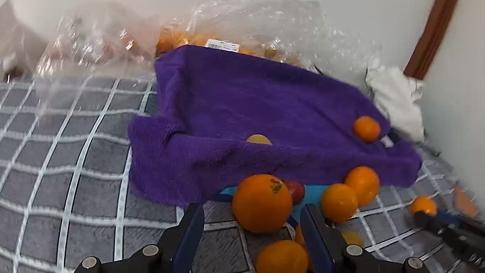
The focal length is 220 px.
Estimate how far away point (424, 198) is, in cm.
18.9
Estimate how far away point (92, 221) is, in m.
0.112
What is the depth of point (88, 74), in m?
0.201
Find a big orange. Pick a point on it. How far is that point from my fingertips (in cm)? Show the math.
Where the fingertips would meet: at (252, 209), depth ~ 13.1 cm
Big orange: at (261, 202), depth ~ 13.7 cm
Ahead = object depth - fingertip depth = 13.7 - 13.1 = 0.6 cm
Right of the fingertips ~ 0.6 cm
Down from the fingertips ~ -0.3 cm
Straight-line distance = sqrt(ahead**2 + right**2 + down**2) = sqrt(0.6**2 + 0.6**2 + (-0.3)**2) = 0.9 cm
